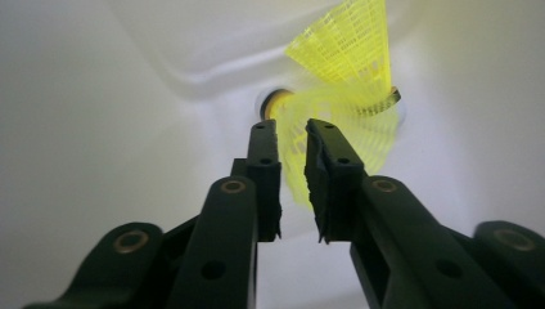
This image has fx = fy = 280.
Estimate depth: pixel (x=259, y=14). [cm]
18.5 cm.
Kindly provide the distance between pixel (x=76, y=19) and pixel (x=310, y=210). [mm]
224 mm.
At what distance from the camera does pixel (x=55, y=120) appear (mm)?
204 mm.
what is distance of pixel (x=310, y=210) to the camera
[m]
0.186 m.
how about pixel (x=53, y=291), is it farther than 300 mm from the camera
No.
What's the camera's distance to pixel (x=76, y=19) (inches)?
8.2 in.
